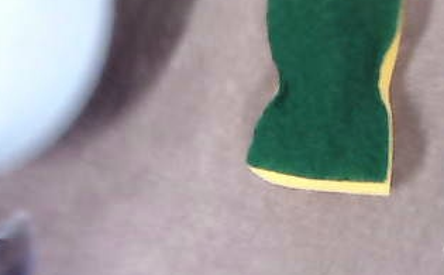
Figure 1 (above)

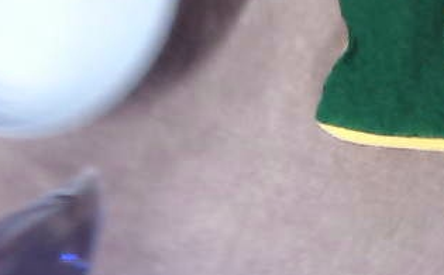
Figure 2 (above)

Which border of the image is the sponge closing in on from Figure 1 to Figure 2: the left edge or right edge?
right edge
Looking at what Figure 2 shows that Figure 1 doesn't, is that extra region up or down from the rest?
down
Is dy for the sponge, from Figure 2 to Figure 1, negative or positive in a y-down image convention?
positive
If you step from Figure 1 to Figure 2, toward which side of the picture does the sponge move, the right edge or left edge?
right edge
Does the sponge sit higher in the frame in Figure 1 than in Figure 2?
no
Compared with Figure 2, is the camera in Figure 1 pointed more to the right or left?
right
